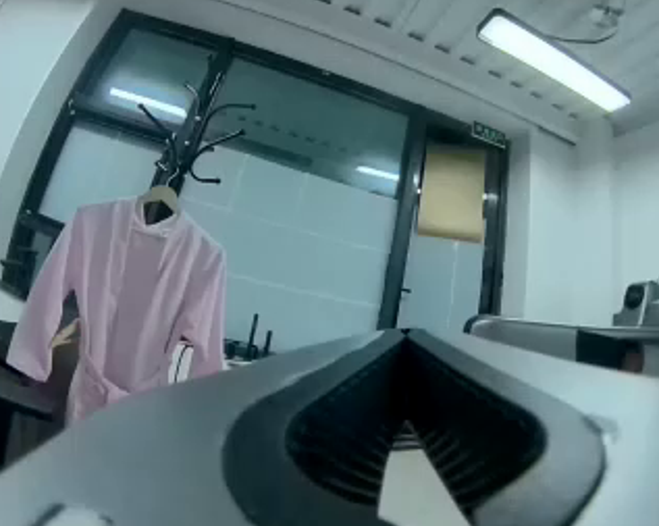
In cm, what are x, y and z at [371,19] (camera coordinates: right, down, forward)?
(21.8, -170.5, 178.8)

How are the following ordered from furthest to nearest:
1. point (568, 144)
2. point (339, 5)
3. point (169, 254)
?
1. point (568, 144)
2. point (339, 5)
3. point (169, 254)

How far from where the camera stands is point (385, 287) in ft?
7.398

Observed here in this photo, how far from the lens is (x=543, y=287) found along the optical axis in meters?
2.127

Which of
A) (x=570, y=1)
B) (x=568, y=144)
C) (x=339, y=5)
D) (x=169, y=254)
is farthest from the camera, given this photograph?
(x=568, y=144)

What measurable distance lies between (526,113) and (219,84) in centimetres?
251.3

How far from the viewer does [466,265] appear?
7.995 feet

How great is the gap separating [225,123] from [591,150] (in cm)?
313.2

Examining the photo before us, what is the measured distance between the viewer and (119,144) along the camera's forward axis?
193.5cm

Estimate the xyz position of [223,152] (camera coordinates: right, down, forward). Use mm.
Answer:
(-751, -721, 2090)

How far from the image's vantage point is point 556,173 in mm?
2191

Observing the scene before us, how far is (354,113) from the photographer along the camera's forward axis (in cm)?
232.3

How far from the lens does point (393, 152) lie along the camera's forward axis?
2374 mm

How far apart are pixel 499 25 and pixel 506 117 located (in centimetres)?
124.8

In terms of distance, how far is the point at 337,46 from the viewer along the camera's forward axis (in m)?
1.879

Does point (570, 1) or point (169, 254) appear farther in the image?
point (570, 1)

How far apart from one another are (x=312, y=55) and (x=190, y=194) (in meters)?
1.321

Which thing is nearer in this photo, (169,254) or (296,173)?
(169,254)

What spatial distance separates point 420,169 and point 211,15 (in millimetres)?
1981

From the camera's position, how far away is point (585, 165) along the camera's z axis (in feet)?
6.982

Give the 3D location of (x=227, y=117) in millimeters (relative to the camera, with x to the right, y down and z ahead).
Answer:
(-781, -1013, 2147)

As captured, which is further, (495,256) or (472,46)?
(495,256)

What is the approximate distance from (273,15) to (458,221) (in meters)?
2.110
